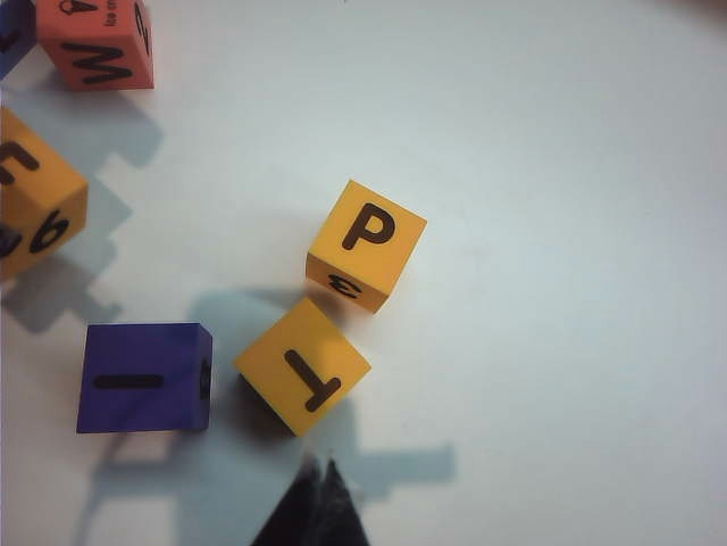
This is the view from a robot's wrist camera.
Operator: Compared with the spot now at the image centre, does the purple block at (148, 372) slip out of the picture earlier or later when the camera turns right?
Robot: earlier
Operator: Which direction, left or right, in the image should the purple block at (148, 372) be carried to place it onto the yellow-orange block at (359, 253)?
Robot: right
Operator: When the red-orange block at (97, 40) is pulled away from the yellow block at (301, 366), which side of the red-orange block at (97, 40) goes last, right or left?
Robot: right
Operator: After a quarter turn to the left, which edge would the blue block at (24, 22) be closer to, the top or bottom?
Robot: bottom
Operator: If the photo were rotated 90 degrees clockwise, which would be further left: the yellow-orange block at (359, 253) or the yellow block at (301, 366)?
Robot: the yellow block
